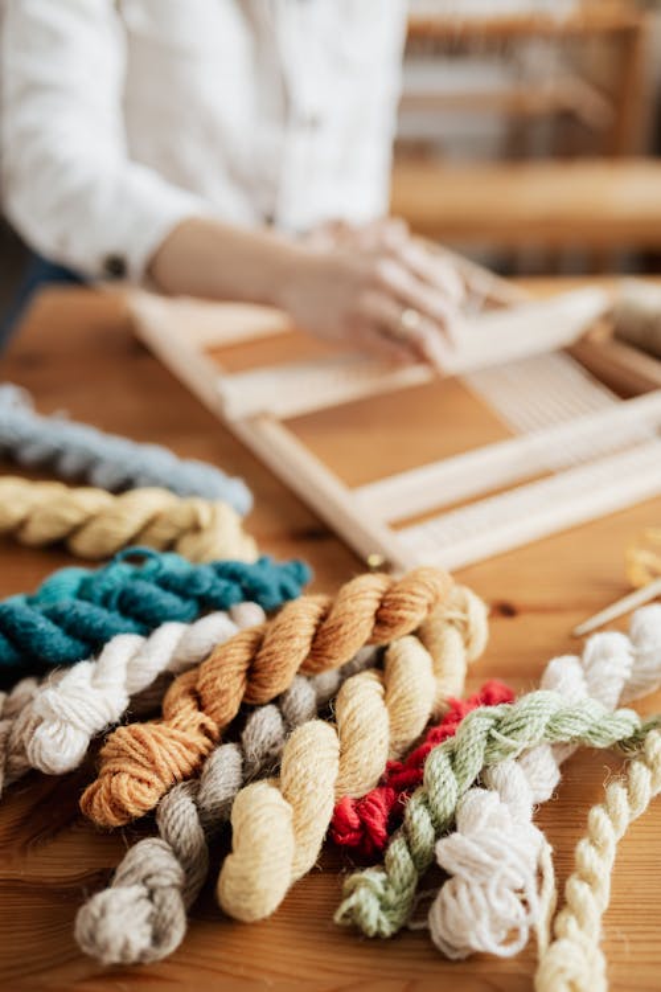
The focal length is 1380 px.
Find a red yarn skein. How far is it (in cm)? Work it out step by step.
Pixel: (402, 782)
Edges: (343, 847), (495, 681)
Apparent size = sqrt((495 - 343)^2 + (847 - 681)^2) = 225 px
True size ≈ 10.0 cm
Depth = focal length * true size / apparent size = 1380 * 10.0 / 225 = 61.3 cm
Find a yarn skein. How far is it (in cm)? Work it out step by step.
Pixel: (253, 683)
Edges: (81, 802), (435, 569)
Apparent size = sqrt((435 - 81)^2 + (802 - 569)^2) = 424 px
True size ≈ 19.8 cm
Depth = focal length * true size / apparent size = 1380 * 19.8 / 424 = 64.4 cm
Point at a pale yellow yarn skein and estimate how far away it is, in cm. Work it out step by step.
Pixel: (344, 755)
Edges: (220, 901), (479, 599)
Apparent size = sqrt((479 - 220)^2 + (901 - 599)^2) = 398 px
True size ≈ 17.7 cm
Depth = focal length * true size / apparent size = 1380 * 17.7 / 398 = 61.4 cm
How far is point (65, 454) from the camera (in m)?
0.854
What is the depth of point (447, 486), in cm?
82.2
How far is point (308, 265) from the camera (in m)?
0.909
